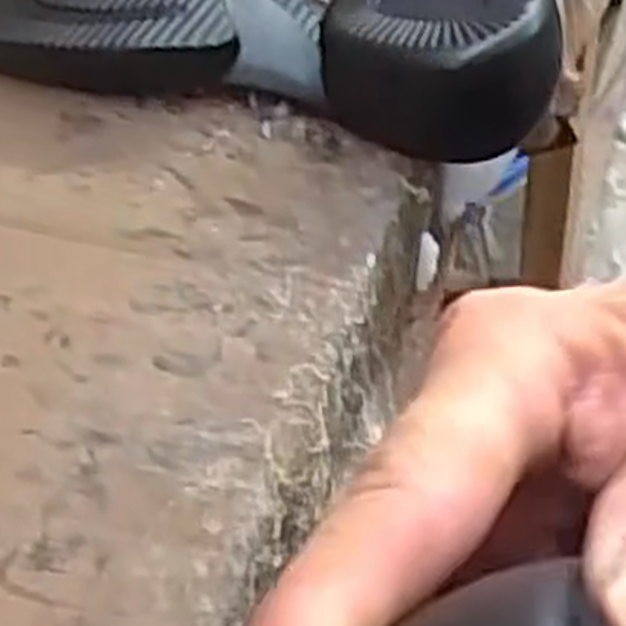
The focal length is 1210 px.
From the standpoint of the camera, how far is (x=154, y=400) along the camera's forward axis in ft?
1.336

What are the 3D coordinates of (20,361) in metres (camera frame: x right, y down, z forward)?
(-0.098, 0.015, 0.422)

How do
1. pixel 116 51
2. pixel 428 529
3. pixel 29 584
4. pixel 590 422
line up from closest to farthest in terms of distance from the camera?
pixel 428 529
pixel 590 422
pixel 29 584
pixel 116 51

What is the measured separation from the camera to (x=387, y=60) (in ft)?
1.441

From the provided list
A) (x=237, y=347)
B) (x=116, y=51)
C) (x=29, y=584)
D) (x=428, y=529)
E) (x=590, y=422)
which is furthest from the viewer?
(x=116, y=51)

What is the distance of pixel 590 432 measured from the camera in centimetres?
18.5

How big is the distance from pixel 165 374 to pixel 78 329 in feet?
0.125

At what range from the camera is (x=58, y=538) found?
0.380 metres

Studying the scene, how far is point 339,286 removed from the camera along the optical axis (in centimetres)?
43.4

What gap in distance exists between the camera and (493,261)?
4.327ft

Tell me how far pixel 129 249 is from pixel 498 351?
11.25 inches

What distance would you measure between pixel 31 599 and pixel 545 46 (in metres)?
0.253

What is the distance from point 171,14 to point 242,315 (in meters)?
0.135

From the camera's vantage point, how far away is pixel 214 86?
0.491 m

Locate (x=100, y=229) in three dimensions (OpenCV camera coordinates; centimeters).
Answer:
(-7.9, -3.2, 46.0)

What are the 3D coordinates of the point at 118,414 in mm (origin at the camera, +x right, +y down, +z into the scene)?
(-62, 32, 404)

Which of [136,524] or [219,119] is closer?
[136,524]

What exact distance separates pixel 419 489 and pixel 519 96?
1.009 ft

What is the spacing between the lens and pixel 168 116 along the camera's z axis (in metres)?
0.495

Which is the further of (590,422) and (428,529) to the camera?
(590,422)

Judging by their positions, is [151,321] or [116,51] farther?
[116,51]

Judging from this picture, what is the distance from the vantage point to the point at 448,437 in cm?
16.8
